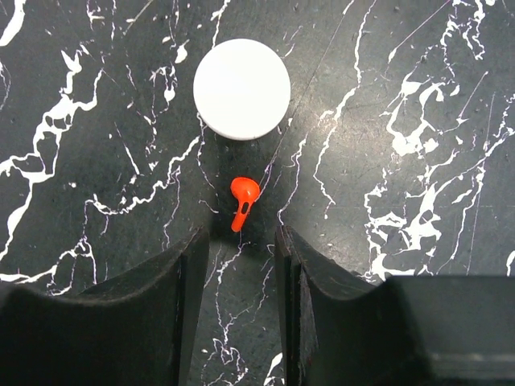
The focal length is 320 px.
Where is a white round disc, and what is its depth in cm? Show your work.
Pixel: (242, 80)
Endpoints: (241, 39), (241, 139)
Size in pixels = 139 − 39 = 100 px
Actual size ≈ 4.9 cm
Distance = focal length × actual size / size in pixels = 320 × 4.9 / 100 = 15.7 cm
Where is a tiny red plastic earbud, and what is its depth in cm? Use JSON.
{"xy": [245, 189], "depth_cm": 18.0}
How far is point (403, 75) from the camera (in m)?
0.168
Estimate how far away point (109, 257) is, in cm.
20.1
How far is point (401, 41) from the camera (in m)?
0.164
